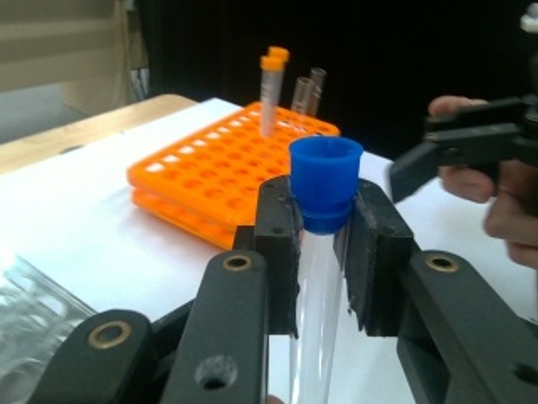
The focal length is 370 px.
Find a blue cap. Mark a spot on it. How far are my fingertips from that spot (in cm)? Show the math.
Where the fingertips would meet: pixel (310, 208), depth: about 11.2 cm
Blue cap: pixel (327, 204), depth: about 9.3 cm
Ahead = object depth - fingertip depth = 9.3 - 11.2 = -1.9 cm
Right of the fingertips: about 0.2 cm
Down from the fingertips: about -0.1 cm
Distance = sqrt(ahead^2 + right^2 + down^2) = sqrt((-1.9)^2 + 0.2^2 + (-0.1)^2) = 1.9 cm
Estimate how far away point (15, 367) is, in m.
0.144
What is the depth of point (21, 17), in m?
1.307
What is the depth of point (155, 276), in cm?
28.8
